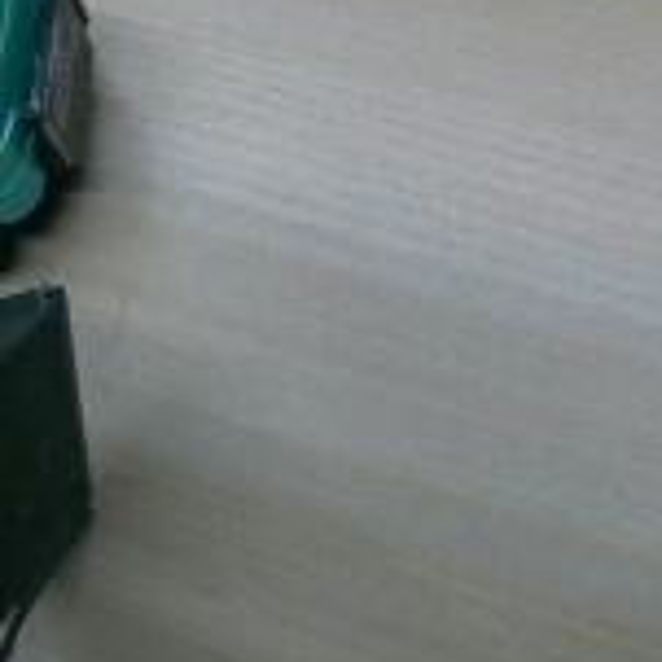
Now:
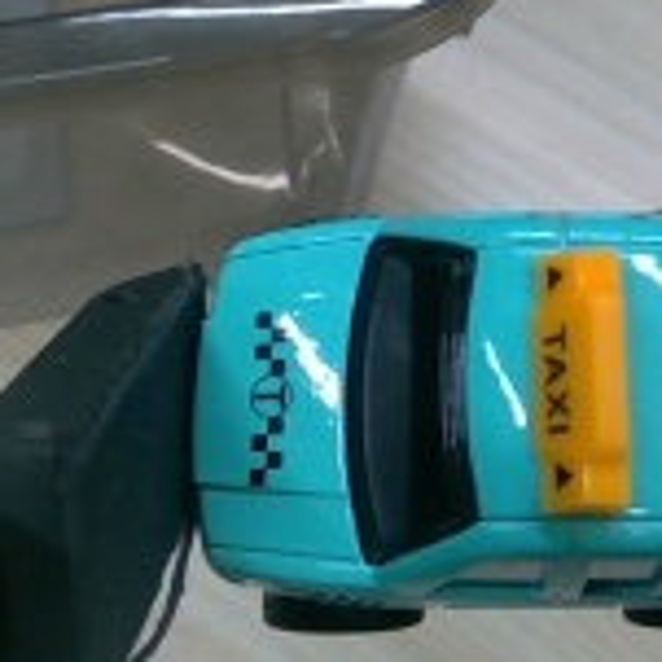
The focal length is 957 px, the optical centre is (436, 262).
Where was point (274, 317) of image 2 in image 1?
moved
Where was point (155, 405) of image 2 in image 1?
on the gripper
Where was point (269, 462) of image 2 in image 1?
moved
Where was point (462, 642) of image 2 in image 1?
out of view
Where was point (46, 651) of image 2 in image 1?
on the gripper
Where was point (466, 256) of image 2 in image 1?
moved
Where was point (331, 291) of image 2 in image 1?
moved
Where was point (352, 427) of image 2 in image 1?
moved
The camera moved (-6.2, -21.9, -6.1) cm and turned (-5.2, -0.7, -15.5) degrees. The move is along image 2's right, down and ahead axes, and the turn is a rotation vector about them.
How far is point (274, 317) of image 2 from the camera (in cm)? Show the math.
Same point in image 1: it moved, so can't triangulate
Estimated depth ~ 8.2 cm
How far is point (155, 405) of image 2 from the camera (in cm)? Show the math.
Same point in image 1: it moves with the camera, so can't triangulate
Estimated depth ~ 7.7 cm
